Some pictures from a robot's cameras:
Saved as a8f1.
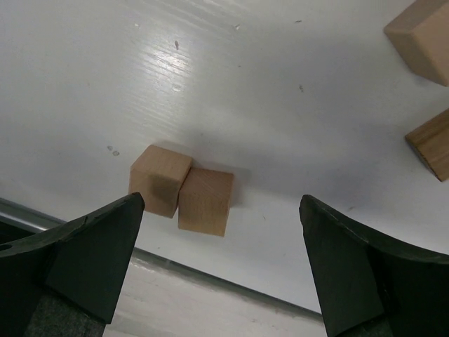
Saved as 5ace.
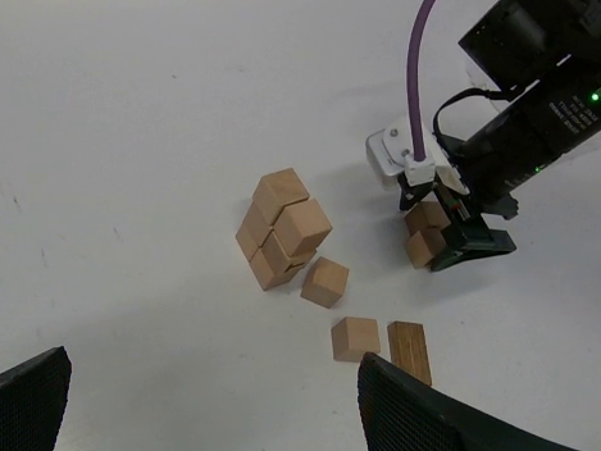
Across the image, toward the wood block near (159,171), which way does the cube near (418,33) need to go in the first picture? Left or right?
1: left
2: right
1: left
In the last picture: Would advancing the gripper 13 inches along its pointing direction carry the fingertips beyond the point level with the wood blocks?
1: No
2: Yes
2: Yes
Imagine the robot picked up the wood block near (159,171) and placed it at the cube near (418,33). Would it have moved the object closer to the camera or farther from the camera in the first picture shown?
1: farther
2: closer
2: closer
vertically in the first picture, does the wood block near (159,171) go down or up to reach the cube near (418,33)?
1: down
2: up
2: up
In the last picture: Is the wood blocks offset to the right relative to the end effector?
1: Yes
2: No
1: Yes
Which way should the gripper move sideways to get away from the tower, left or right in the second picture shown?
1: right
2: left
2: left
